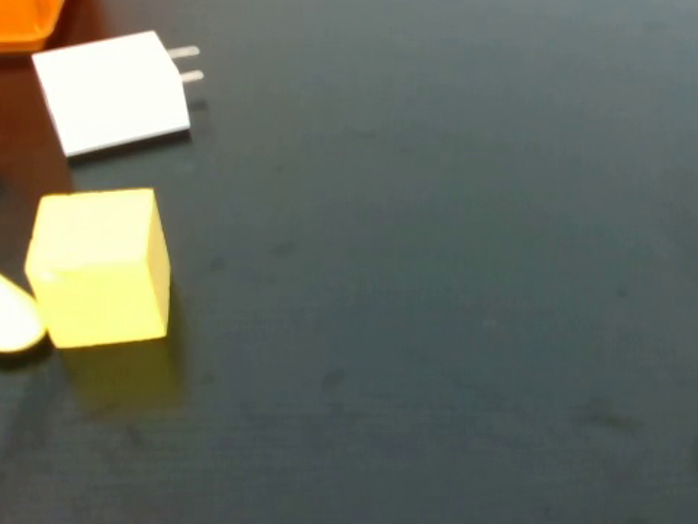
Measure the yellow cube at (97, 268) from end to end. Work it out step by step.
Actual size ≈ 5.0 cm
Edges: (90, 192), (104, 343)
Apparent size = sqrt((104 - 90)^2 + (343 - 192)^2) = 152 px
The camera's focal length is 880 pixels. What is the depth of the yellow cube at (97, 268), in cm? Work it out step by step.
Distance from the camera = focal length * actual size / apparent size = 880 * 5.0 / 152 = 28.9 cm
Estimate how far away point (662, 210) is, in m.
0.358
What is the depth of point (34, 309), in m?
0.302
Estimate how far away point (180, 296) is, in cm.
31.5
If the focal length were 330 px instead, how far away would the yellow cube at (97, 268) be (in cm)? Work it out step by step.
Distance from the camera = focal length * actual size / apparent size = 330 * 5.0 / 152 = 10.9 cm
